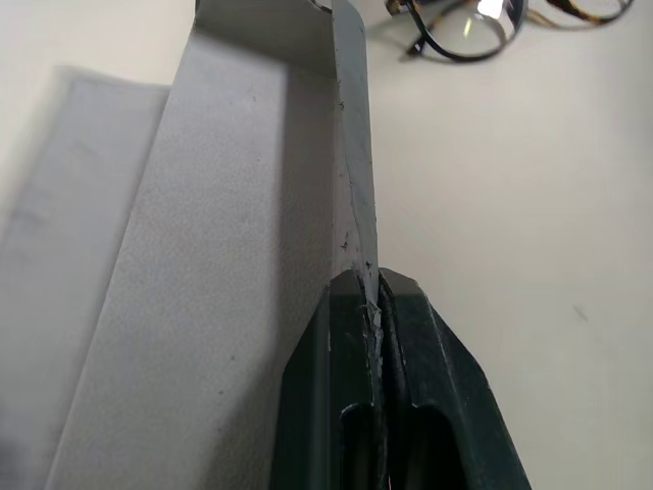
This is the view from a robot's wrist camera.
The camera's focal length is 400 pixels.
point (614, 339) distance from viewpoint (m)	0.124
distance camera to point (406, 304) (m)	0.071
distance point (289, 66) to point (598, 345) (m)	0.143
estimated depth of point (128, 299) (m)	0.102
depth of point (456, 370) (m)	0.062
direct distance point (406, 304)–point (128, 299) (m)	0.072
